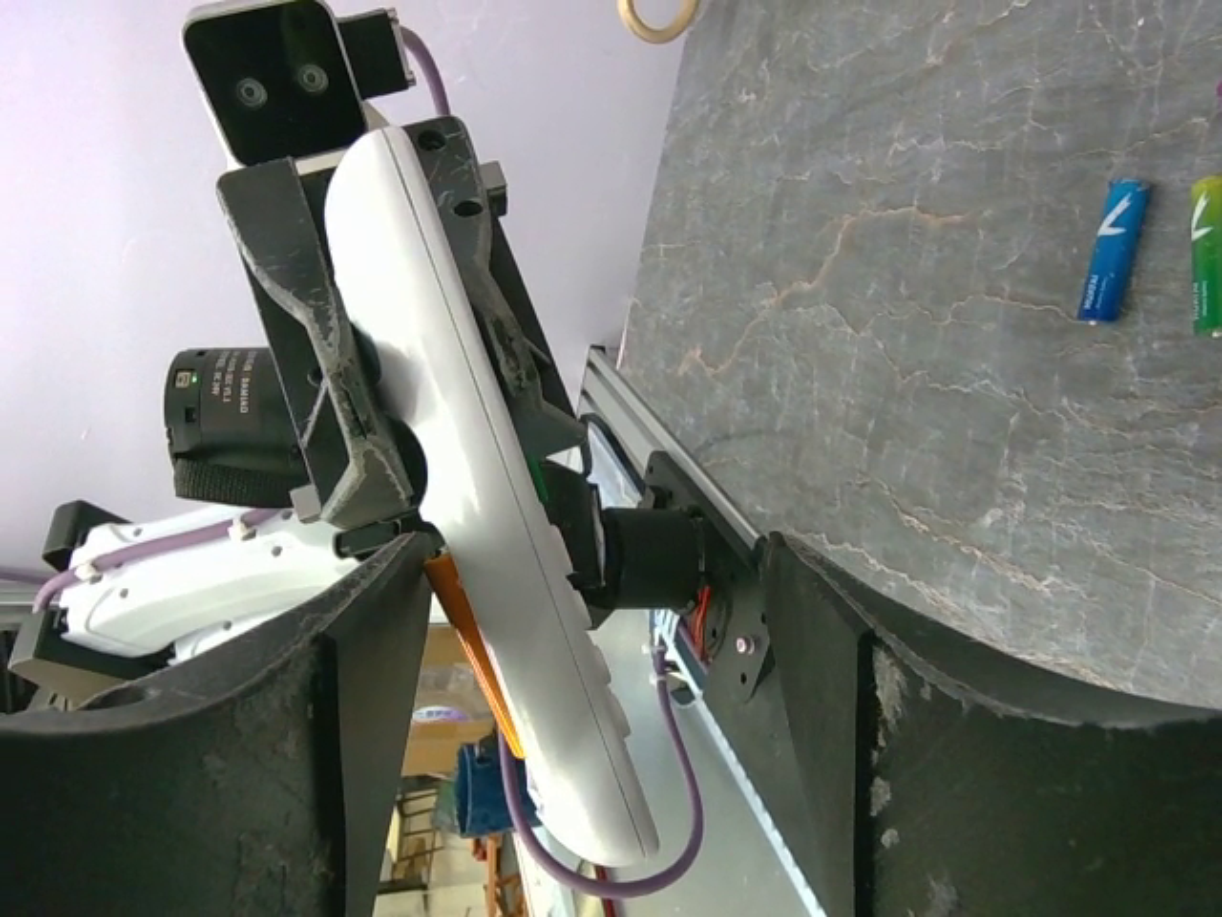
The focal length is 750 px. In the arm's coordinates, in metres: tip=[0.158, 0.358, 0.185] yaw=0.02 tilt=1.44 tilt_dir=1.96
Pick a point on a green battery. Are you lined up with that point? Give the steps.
Green battery: at (1203, 234)
Going straight down, the gripper lands at: (1188, 582)
Offset right in the picture ≈ 0.033 m
Offset up in the picture ≈ 0.089 m
Picture right, in the arm's axes = (cos(yaw), sin(yaw)) = (cos(0.02), sin(0.02)) = (1.000, 0.020)
Picture up, in the arm's axes = (-sin(yaw), cos(yaw)) = (-0.020, 1.000)
Move = offset right * picture right + offset up * picture up = 0.033 * (1.000, 0.020) + 0.089 * (-0.020, 1.000) = (0.031, 0.090) m
Target = tip + move = (0.158, 0.358) + (0.031, 0.090) = (0.189, 0.448) m
Distance to move = sqrt(0.031^2 + 0.090^2) = 0.095 m
Lined up (within 0.02 m)? 0.095 >= 0.02, so no
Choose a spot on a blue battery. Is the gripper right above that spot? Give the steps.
Blue battery: at (1117, 234)
Going straight down, the gripper lands at: (1188, 582)
Offset right in the picture ≈ 0.011 m (measured in the arm's xy plane; from this camera angle, the point appears left of the landing spot)
Offset up in the picture ≈ 0.104 m
Picture right, in the arm's axes = (cos(yaw), sin(yaw)) = (cos(0.02), sin(0.02)) = (1.000, 0.020)
Picture up, in the arm's axes = (-sin(yaw), cos(yaw)) = (-0.020, 1.000)
Move = offset right * picture right + offset up * picture up = 0.011 * (1.000, 0.020) + 0.104 * (-0.020, 1.000) = (0.009, 0.104) m
Target = tip + move = (0.158, 0.358) + (0.009, 0.104) = (0.167, 0.462) m
Distance to move = sqrt(0.009^2 + 0.104^2) = 0.104 m
Lined up (within 0.02 m)? 0.104 >= 0.02, so no
